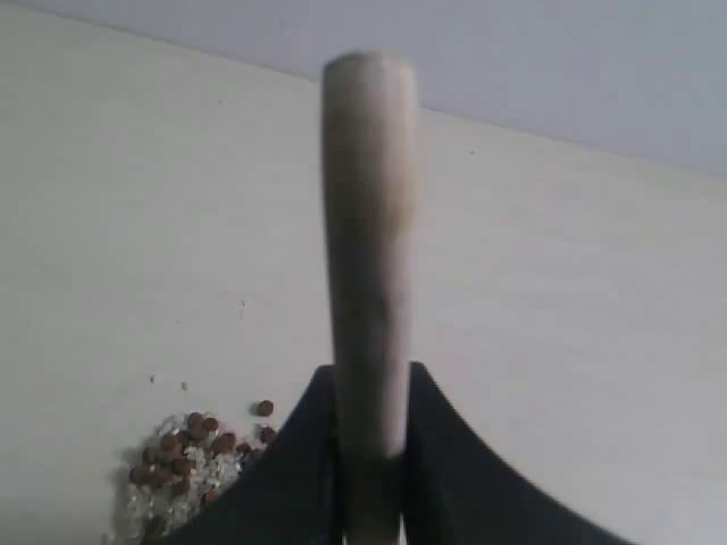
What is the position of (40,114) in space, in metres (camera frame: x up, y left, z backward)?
(0.095, 0.226, -0.397)

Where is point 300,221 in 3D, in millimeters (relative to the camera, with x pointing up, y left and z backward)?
(20, 44, -399)

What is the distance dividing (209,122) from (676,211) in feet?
1.481

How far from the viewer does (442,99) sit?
0.551 metres

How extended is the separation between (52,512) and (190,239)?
0.561ft

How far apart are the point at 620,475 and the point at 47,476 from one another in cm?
30.2

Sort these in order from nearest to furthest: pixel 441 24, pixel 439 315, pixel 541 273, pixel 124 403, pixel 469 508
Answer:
pixel 469 508
pixel 124 403
pixel 439 315
pixel 541 273
pixel 441 24

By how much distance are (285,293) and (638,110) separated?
42.1 centimetres

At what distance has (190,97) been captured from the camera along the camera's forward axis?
1.515 ft

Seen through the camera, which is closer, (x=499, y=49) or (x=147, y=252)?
(x=147, y=252)

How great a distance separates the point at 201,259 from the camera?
1.148ft

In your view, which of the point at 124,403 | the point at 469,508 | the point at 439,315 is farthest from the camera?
the point at 439,315

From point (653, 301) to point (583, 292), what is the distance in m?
0.065

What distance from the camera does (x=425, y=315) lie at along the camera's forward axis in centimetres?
37.2

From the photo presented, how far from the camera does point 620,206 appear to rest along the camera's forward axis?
0.537 metres

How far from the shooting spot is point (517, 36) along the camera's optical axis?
50.3 cm

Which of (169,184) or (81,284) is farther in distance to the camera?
(169,184)

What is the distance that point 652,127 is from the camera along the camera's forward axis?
57.9 cm

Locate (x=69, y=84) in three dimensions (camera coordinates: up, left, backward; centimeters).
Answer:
(12.5, 22.1, -42.8)

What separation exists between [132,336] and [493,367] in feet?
0.711

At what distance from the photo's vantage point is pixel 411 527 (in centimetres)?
9.3

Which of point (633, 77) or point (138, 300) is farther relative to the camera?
point (633, 77)

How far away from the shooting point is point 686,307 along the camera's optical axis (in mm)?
459
